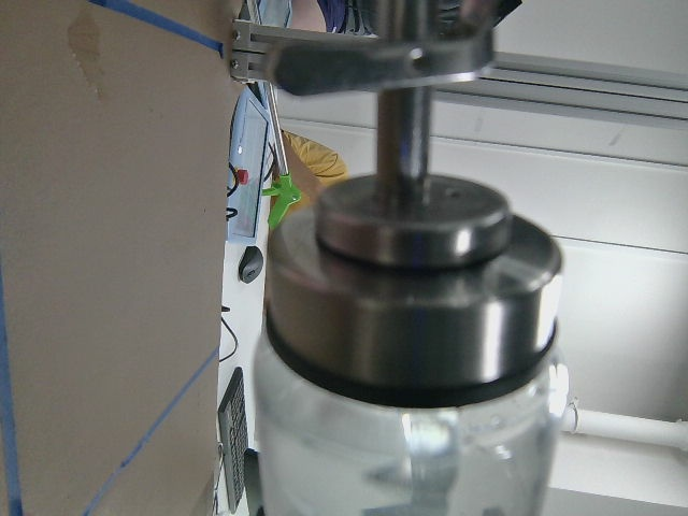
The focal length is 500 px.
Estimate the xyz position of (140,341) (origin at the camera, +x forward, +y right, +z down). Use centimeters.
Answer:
(46.9, -19.3, 8.0)

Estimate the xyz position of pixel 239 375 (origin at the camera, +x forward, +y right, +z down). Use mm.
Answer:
(1222, -261, 294)

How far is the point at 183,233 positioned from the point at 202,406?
10.82 inches

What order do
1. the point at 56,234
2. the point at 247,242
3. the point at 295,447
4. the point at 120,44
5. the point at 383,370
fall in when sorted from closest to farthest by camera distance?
the point at 383,370, the point at 295,447, the point at 56,234, the point at 120,44, the point at 247,242

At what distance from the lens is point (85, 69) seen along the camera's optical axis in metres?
0.331

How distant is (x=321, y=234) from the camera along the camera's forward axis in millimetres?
235

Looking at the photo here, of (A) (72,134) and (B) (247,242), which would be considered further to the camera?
(B) (247,242)

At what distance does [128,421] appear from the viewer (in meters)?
0.466

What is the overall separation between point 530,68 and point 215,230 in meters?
0.436

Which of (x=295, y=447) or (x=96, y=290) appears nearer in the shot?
(x=295, y=447)

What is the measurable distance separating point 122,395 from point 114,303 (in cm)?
9.3

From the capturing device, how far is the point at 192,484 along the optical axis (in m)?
0.684

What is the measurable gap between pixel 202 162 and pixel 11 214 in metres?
0.293

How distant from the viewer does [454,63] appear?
0.192 meters

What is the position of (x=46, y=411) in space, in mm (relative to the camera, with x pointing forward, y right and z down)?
(339, -204, 106)

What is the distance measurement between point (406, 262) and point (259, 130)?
90.1cm

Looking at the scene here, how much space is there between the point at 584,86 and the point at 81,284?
58.8 cm

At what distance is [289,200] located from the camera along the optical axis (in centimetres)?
113.2

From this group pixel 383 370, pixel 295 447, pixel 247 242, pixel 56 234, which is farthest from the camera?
pixel 247 242

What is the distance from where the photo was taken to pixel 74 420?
0.375m

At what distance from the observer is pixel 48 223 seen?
31.5 cm

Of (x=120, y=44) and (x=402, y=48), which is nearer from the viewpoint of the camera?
(x=402, y=48)

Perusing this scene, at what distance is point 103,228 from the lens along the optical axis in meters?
0.380
